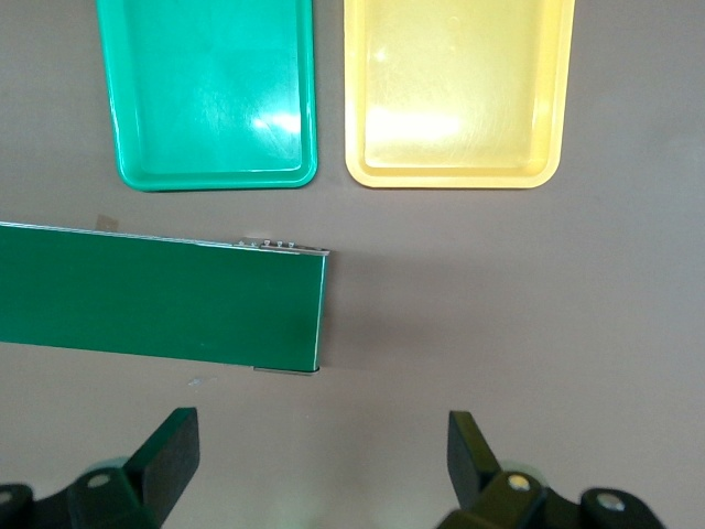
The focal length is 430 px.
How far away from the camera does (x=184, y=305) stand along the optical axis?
521 mm

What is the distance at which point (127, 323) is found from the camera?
52.5 centimetres

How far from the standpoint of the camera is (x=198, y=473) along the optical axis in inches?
25.46

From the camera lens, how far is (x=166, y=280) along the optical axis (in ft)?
1.69

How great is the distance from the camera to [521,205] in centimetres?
55.8

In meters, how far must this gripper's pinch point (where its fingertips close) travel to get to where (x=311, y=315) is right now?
0.36

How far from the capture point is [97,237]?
50.6 cm

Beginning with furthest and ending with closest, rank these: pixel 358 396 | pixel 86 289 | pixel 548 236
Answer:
1. pixel 358 396
2. pixel 548 236
3. pixel 86 289

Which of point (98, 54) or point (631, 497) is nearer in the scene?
point (631, 497)

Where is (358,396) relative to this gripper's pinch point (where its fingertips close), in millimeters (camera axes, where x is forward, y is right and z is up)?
(453, 15, -128)

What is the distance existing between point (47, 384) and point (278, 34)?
1.930 feet

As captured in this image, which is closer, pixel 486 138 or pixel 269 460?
pixel 486 138

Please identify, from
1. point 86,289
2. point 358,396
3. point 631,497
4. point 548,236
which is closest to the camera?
point 631,497

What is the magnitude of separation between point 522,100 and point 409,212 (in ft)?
0.65

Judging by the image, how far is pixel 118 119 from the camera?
52.5cm

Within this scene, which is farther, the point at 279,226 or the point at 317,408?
the point at 317,408

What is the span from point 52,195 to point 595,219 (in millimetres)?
724

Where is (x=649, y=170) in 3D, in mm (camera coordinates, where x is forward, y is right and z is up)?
(547, 381, 125)

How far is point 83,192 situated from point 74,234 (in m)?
0.09

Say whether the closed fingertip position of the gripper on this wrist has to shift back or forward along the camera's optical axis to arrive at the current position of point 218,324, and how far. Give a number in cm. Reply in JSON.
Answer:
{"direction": "forward", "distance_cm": 36.2}

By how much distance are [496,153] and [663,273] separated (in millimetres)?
286

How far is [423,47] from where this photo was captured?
521 mm

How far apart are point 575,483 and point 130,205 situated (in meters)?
0.76

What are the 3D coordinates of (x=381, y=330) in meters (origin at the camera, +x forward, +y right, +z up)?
(0.596, 0.037, -0.089)

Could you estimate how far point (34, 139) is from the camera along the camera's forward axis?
0.55m

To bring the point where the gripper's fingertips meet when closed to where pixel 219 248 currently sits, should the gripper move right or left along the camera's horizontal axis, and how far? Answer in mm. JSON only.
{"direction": "left", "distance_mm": 151}

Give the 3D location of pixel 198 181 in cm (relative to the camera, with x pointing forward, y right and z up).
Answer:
(54.1, -19.9, 10.8)
